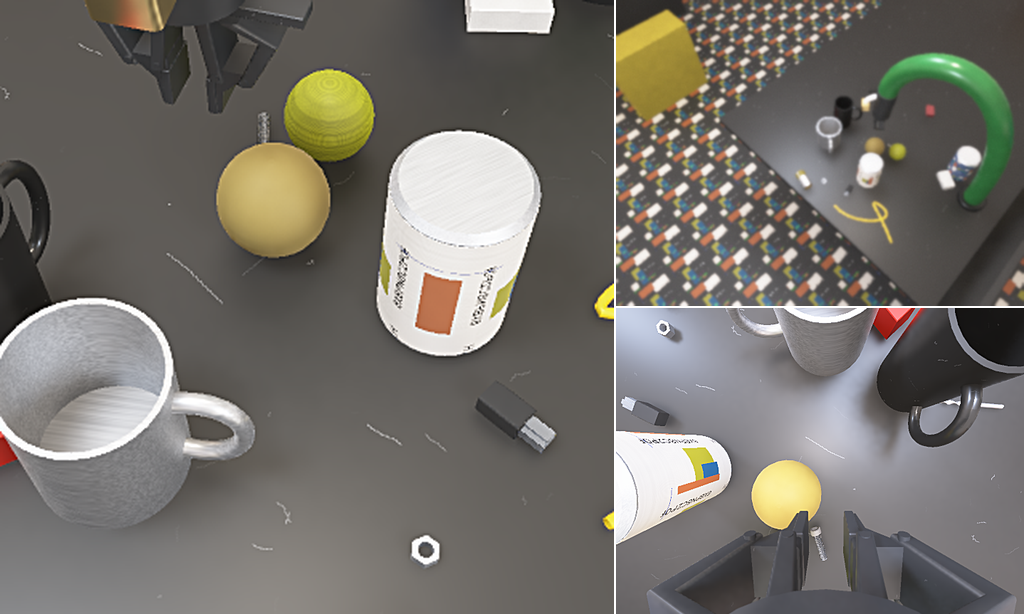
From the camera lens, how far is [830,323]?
0.106 meters

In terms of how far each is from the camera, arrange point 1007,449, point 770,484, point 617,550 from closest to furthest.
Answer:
point 770,484 < point 1007,449 < point 617,550

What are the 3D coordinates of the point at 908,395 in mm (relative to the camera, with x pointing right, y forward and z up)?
(74, 147, 55)

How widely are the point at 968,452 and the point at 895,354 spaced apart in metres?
0.142

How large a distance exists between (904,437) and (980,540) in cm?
15.5

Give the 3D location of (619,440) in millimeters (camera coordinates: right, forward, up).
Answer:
(-121, 106, 12)

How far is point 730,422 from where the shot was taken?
20.0 cm

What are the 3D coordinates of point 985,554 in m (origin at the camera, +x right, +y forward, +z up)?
(0.200, 0.207, -0.113)

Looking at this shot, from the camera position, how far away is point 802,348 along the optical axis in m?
0.145

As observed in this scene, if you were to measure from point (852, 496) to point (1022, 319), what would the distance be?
18.2 centimetres

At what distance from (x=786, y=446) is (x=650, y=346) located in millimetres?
183

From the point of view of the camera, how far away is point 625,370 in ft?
0.647

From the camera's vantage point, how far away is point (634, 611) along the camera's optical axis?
0.231 metres

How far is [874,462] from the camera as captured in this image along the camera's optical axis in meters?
0.200

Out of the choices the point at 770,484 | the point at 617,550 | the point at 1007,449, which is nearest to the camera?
the point at 770,484

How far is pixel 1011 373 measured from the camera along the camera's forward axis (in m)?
0.082

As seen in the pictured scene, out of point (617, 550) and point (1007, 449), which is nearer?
point (1007, 449)

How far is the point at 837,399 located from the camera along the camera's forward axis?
19.3 cm

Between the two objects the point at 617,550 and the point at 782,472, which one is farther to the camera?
the point at 617,550

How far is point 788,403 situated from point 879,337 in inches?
4.66

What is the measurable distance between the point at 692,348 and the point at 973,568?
0.413 m

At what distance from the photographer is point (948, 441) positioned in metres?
0.116
